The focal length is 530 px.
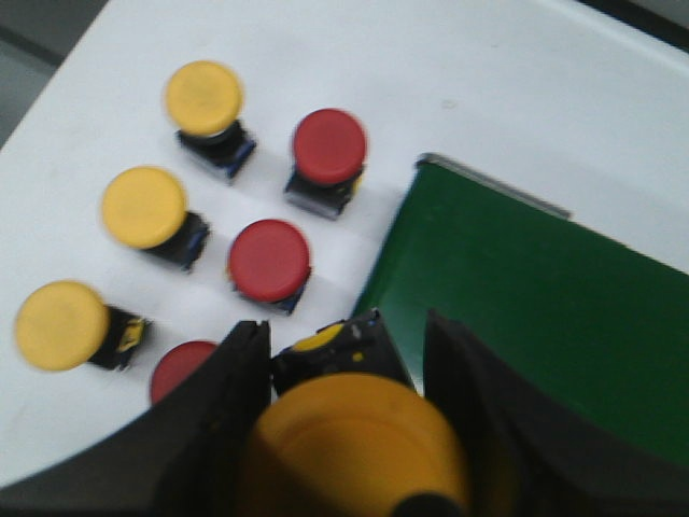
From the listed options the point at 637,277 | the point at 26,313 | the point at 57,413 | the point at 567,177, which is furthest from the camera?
the point at 567,177

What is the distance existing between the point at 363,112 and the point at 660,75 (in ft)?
0.705

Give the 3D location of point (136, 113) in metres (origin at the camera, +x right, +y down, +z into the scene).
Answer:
(-0.130, -0.075, 0.331)

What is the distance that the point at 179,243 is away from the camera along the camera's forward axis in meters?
0.276

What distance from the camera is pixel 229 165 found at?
0.304m

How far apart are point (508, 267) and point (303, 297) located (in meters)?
0.121

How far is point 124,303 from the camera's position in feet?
0.998

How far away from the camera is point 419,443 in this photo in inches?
3.57

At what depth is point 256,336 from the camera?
4.55 inches

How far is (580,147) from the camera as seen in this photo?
355mm

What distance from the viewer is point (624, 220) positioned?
0.344 meters

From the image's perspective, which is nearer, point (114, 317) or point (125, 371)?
point (114, 317)

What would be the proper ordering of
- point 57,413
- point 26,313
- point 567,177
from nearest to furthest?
point 26,313 < point 57,413 < point 567,177

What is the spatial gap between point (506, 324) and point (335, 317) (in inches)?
4.07

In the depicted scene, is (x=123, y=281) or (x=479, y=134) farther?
(x=479, y=134)

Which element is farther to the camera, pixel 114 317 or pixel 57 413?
pixel 57 413

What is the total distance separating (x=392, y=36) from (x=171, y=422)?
334 millimetres

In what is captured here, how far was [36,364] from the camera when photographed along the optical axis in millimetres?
225

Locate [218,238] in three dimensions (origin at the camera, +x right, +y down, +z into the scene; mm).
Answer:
(-77, 2, 317)

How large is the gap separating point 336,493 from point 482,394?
0.029m

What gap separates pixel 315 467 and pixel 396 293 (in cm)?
16.3

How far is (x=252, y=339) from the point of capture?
113mm

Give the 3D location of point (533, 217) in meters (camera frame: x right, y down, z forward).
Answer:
(0.093, -0.009, 0.263)
